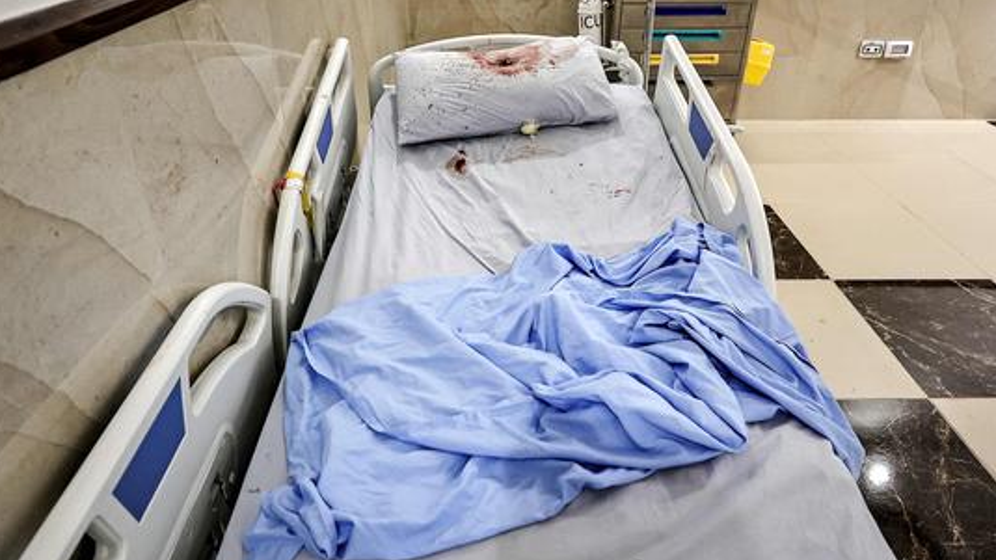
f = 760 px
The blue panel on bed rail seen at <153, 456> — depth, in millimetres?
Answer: about 939 millimetres
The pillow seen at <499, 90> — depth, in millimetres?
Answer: about 2008 millimetres
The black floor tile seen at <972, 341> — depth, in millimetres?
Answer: about 1965 millimetres
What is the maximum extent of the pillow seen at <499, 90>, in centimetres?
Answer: about 56 centimetres
